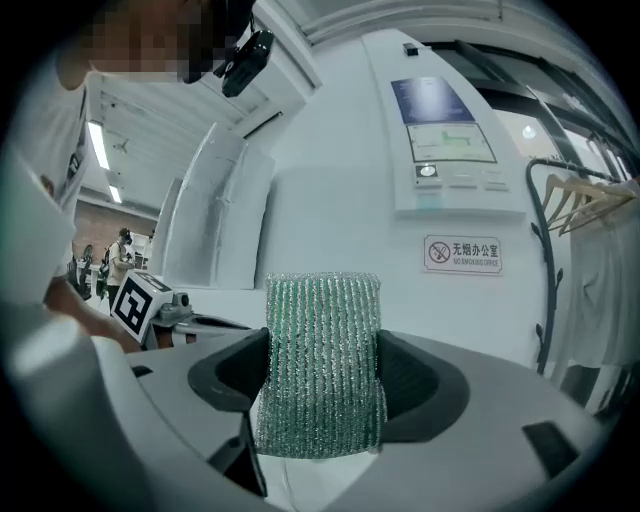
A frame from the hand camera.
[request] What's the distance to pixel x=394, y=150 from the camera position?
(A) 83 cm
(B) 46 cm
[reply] B
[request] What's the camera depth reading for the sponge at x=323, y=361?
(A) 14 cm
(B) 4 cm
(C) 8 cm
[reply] C
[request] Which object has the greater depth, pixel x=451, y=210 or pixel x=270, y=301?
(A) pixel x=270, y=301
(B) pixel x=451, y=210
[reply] B
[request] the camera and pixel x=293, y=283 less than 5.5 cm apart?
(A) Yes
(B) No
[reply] B
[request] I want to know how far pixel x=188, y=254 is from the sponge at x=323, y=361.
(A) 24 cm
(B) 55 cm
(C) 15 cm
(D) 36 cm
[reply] B
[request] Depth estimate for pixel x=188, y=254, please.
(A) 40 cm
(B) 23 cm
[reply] A
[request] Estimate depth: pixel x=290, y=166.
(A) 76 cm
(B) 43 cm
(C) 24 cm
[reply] A
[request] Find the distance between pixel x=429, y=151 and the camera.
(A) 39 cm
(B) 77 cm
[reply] A
